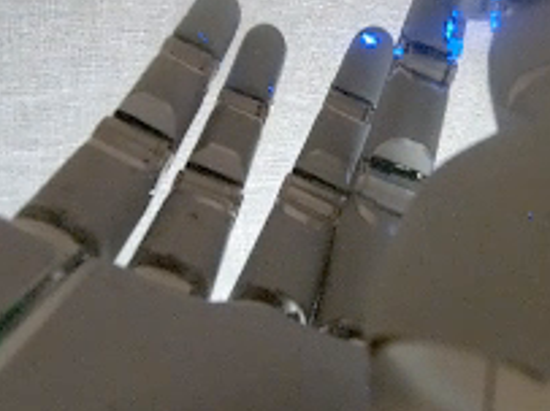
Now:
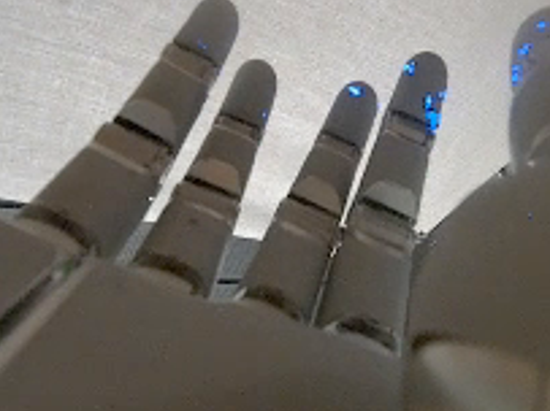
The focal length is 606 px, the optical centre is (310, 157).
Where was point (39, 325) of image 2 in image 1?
on the gripper
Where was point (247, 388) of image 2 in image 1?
on the gripper
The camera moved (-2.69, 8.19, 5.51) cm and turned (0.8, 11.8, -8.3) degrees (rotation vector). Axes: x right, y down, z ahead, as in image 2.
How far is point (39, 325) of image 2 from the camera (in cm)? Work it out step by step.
Same point in image 1: it moves with the camera, so can't triangulate
Estimated depth ≈ 6.1 cm
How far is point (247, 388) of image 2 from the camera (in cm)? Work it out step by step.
Same point in image 1: it moves with the camera, so can't triangulate
Estimated depth ≈ 6.0 cm
